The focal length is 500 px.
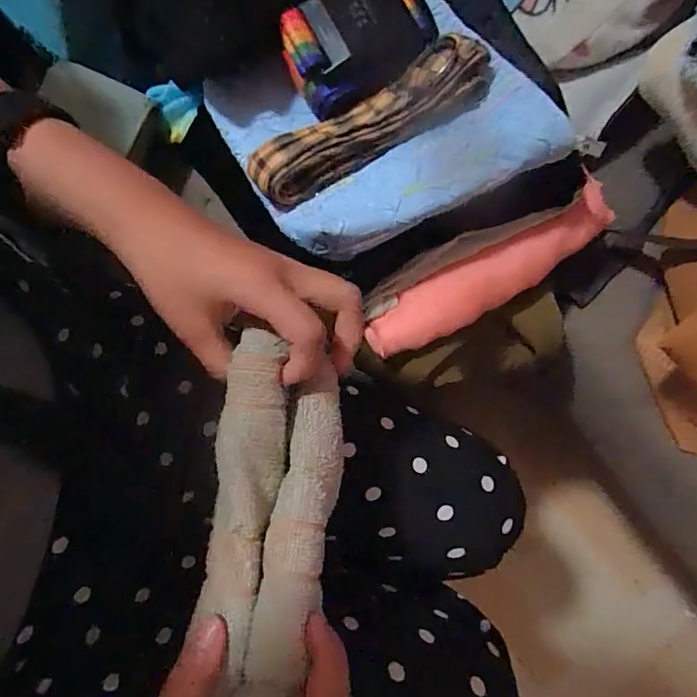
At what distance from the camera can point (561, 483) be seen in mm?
761

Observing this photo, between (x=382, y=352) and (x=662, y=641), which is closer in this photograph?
(x=382, y=352)

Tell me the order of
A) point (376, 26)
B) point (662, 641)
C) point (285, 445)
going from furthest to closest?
point (662, 641) > point (376, 26) > point (285, 445)

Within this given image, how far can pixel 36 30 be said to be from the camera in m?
0.427

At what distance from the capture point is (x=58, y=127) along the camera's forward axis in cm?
25.9

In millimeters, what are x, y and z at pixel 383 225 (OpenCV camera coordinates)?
(22, -77, 313)

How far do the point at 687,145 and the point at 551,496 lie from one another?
53.5cm

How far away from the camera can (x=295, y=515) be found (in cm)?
23.6

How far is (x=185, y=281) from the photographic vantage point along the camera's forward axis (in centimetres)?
24.5

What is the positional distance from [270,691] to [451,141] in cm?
32.6

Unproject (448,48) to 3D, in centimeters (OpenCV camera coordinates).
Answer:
(6.9, -20.7, 34.4)

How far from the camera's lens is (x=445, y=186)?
318 millimetres

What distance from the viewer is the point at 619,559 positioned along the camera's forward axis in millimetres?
757

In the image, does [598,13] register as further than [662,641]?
No

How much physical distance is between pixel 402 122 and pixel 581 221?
0.167 meters

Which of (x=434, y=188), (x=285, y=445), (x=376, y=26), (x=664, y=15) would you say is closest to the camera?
(x=285, y=445)

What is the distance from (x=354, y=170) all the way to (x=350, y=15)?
4.28 inches

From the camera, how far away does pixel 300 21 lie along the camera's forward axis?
34.7 cm

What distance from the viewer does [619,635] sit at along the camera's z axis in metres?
0.755

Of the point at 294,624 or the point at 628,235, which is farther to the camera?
the point at 628,235

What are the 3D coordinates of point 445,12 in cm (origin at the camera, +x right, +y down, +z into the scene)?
(7.2, -24.9, 37.0)

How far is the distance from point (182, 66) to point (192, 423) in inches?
11.27

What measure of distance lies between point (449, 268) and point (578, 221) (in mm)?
123
